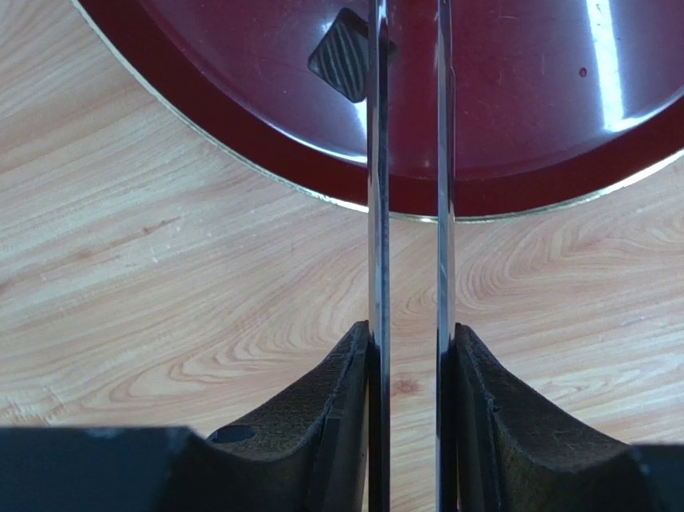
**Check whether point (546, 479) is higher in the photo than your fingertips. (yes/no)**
no

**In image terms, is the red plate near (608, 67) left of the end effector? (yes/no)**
no

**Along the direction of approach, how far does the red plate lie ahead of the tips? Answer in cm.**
~11.8 cm

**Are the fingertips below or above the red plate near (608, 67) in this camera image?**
below

